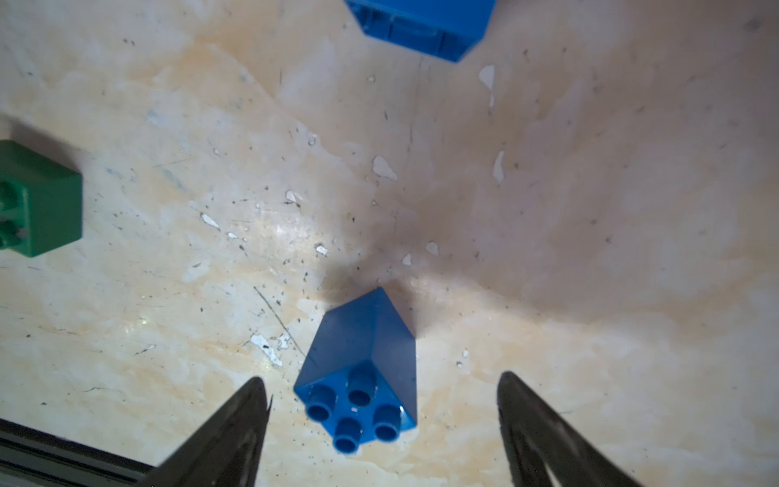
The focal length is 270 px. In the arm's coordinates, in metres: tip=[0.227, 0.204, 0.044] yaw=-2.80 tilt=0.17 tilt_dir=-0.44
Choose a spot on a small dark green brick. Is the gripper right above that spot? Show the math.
Small dark green brick: at (58, 197)
Spot straight below the gripper: (382, 390)
Gap right in the image ≈ -0.136 m
Gap up in the image ≈ 0.056 m
Image right, in the arm's axes = (cos(yaw), sin(yaw)) = (cos(-2.80), sin(-2.80)) = (-0.942, -0.335)
Image up, in the arm's axes = (-sin(yaw), cos(yaw)) = (0.335, -0.942)
Move = gap right · image right + gap up · image up = -0.136 · (-0.942, -0.335) + 0.056 · (0.335, -0.942) = (0.147, -0.007) m
Goal = tip + move = (0.227, 0.204) + (0.147, -0.007) = (0.374, 0.197) m
Distance to move = √(0.147² + (-0.007)²) = 0.147 m
Lined up (within 0.02 m)? 0.147 ≥ 0.02, so no
